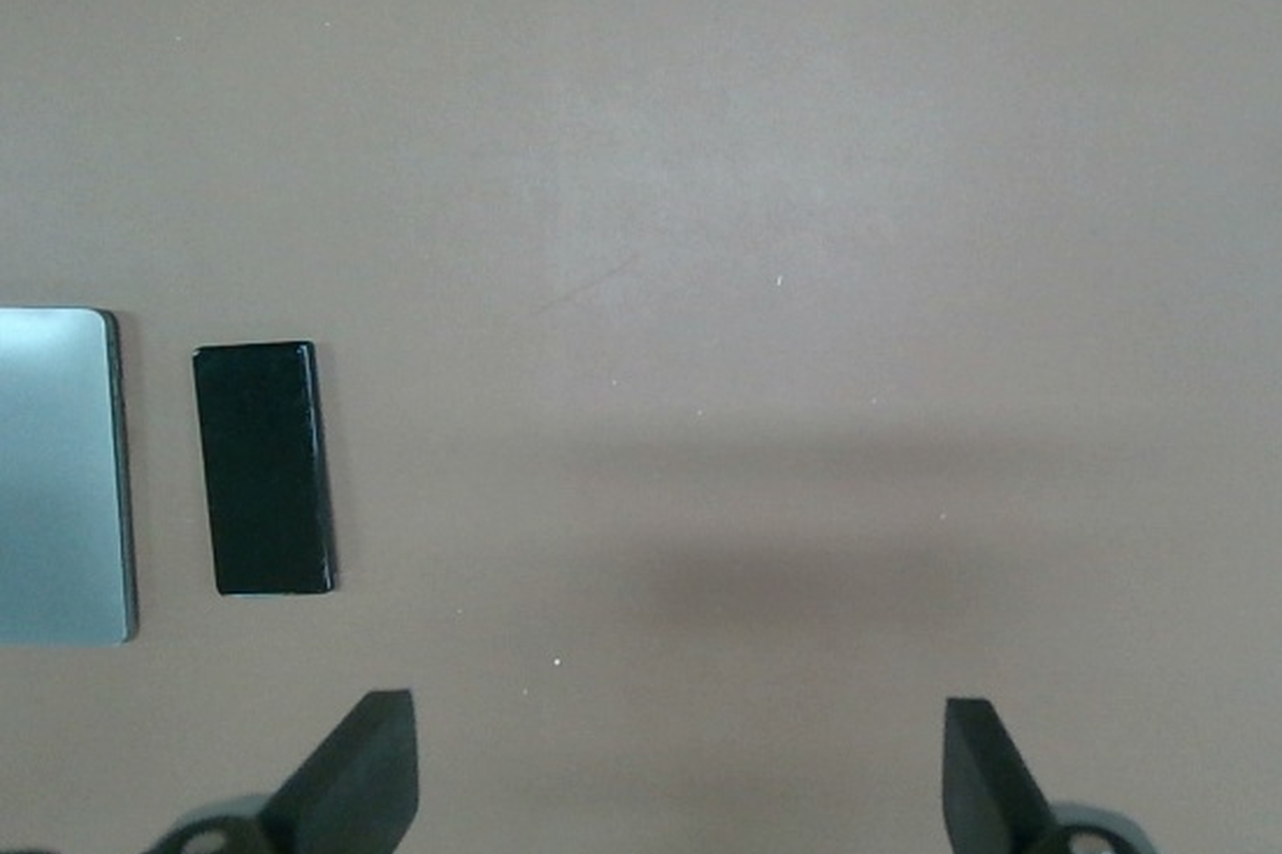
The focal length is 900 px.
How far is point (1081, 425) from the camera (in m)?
0.55
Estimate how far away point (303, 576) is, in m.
0.56
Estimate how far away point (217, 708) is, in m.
0.57
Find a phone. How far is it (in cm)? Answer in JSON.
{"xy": [256, 388], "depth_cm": 54.5}
